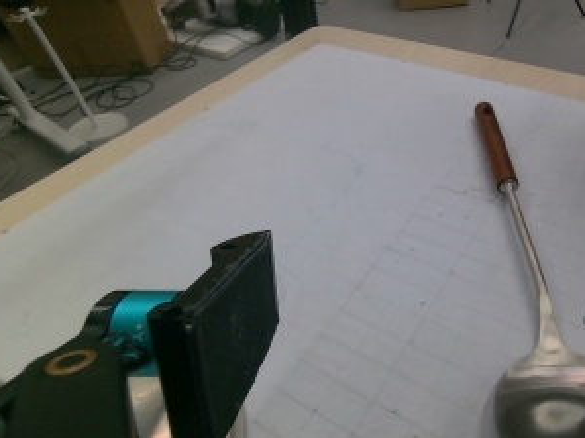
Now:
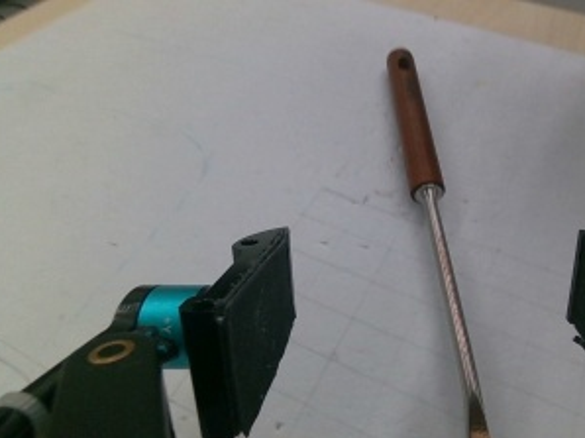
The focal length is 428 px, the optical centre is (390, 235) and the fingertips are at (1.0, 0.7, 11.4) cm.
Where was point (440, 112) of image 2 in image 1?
[512, 143]
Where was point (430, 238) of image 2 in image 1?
[511, 212]
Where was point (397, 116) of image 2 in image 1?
[483, 143]
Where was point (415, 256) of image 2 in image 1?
[500, 223]
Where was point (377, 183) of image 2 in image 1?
[472, 183]
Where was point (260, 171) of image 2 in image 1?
[394, 174]
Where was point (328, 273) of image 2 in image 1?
[445, 232]
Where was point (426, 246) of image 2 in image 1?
[508, 217]
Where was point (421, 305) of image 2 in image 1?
[505, 250]
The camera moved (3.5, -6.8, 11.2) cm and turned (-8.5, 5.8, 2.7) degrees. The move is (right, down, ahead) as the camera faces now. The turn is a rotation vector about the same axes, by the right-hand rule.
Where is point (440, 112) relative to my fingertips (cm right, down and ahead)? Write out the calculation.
Same point in image 1: (512, 143)
Lens distortion: small
Without the rotation = (512, 143) rotated by (8.5, -5.8, -2.7) degrees = (465, 72)
Disparity in y = 72 - 112 = -40 px
Pixels from centre = 72 - 235 = -163 px
Depth = (focal length · move down - pixels from centre · move ahead) / disparity = (428 · (-6.8) - (-163) · 11.2) / (-40) = (-2910.4 - (-1825.6)) / (-40) = -1084.8 / (-40) = 27.1 cm
Right of the camera = (x - centre x) · depth / focal length = (440 - 390) · 27.1 / 428 = 3.2 cm
Down from the camera = (y - centre y) · depth / focal length = (112 - 235) · 27.1 / 428 = -7.8 cm
From the fingertips = (right, down, depth) - fingertips = (3.2, -7.8, 27.1) - (1.0, 0.7, 11.4) = (2.2, -8.5, 15.7) cm
Between the fingers? no
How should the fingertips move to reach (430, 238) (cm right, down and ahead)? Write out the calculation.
Same point in image 1: (511, 212)
Lens distortion: small
Without the rotation = (511, 212) rotated by (8.5, -5.8, -2.7) degrees = (465, 144)
Disparity in y = 144 - 238 = -94 px
Pixels from centre = 144 - 235 = -91 px
Depth = (focal length · move down - pixels from centre · move ahead) / disparity = (428 · (-6.8) - (-91) · 11.2) / (-94) = (-2910.4 - (-1019.2)) / (-94) = -1891.2 / (-94) = 20.1 cm
Right of the camera = (x - centre x) · depth / focal length = (430 - 390) · 20.1 / 428 = 1.9 cm
Down from the camera = (y - centre y) · depth / focal length = (238 - 235) · 20.1 / 428 = 0.1 cm
From the fingertips = (right, down, depth) - fingertips = (1.9, 0.1, 20.1) - (1.0, 0.7, 11.4) = (0.9, -0.6, 8.7) cm
Between the fingers? no
